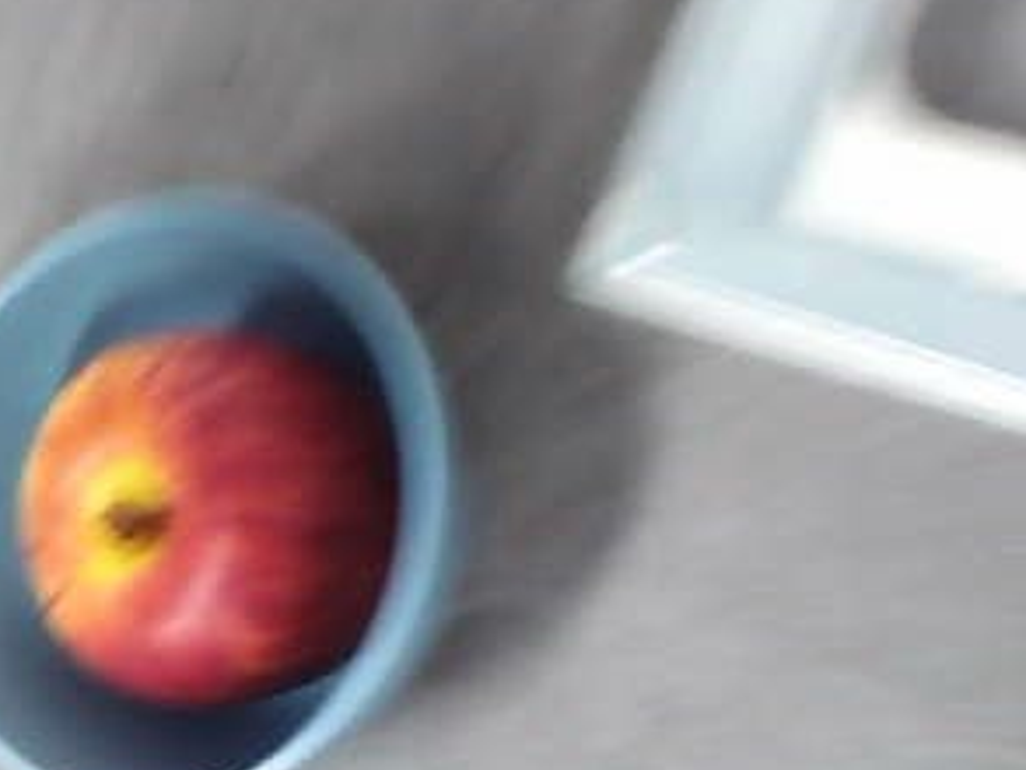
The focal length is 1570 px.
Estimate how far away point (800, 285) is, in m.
0.275
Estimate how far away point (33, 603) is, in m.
0.338
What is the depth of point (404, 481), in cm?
30.6
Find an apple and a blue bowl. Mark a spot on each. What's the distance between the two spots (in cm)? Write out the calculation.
Apple: pixel (211, 470), depth ≈ 29.0 cm
Blue bowl: pixel (197, 257), depth ≈ 32.1 cm
Offset in the image plane ≈ 4.6 cm
Depth offset = 32.1 - 29.0 = 3.1 cm
Total distance = √(offset in the image plane² + depth offset²) = √(4.6² + 3.1²) = 5.5 cm
